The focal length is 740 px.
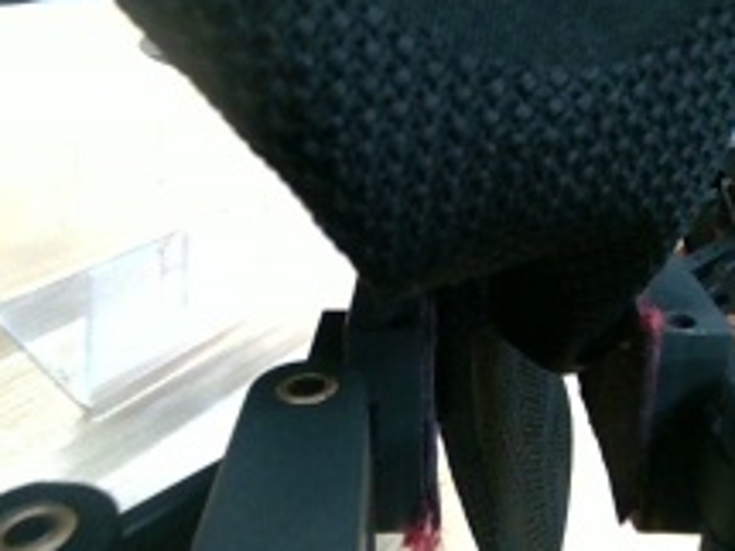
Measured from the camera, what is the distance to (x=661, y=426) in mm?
76

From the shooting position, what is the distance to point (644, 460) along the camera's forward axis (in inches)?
3.06

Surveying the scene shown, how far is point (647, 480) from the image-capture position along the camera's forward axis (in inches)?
3.08

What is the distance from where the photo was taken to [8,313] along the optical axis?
0.387 m

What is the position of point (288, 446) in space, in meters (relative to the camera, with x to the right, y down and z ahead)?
(-0.007, 0.015, 0.067)

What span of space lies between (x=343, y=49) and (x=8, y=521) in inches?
1.77

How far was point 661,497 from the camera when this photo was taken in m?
0.079

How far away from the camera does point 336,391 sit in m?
0.075

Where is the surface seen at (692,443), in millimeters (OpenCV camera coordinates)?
(34, 18, 77)

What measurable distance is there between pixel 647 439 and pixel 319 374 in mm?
35

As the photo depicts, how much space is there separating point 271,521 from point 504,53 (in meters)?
0.039

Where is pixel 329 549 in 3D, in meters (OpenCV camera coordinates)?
(-0.003, 0.020, 0.056)

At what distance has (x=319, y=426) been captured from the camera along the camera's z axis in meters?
0.070

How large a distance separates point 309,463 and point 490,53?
37 millimetres

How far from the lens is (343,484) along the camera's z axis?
62 mm

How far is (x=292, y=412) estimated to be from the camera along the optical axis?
7.2 centimetres
